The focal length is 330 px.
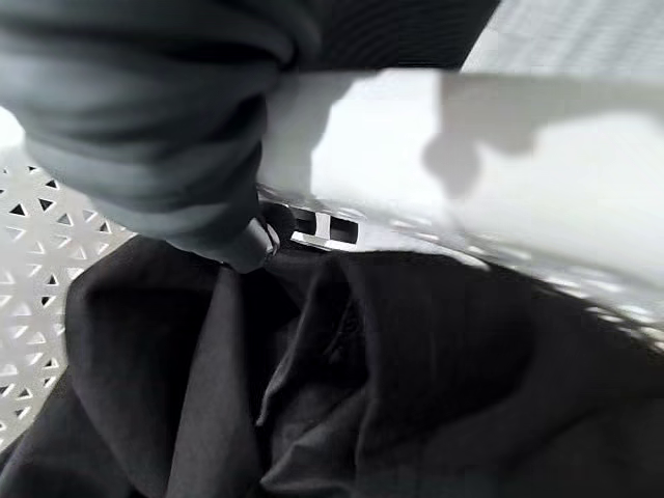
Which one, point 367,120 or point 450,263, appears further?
point 450,263

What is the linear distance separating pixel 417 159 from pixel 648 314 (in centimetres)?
6.3

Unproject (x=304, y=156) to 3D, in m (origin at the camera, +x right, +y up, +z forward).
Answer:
(-0.003, 0.024, 0.073)

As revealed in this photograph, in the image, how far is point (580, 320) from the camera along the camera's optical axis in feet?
0.26

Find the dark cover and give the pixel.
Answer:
(156,123)

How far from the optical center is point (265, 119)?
0.06 m

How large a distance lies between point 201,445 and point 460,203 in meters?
0.10

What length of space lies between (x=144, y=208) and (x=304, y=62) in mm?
42

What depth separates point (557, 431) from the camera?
0.239 ft

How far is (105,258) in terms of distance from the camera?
10.7cm

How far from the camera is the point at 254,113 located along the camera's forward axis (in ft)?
0.20

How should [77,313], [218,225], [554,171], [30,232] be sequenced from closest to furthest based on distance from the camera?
[554,171] → [218,225] → [77,313] → [30,232]

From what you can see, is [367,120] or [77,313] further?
[77,313]

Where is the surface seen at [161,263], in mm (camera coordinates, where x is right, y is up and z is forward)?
(-50, 1, 107)

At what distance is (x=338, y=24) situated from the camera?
0.07m

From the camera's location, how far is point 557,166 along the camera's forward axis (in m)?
0.05

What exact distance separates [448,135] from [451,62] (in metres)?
0.04

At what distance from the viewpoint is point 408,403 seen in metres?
0.08
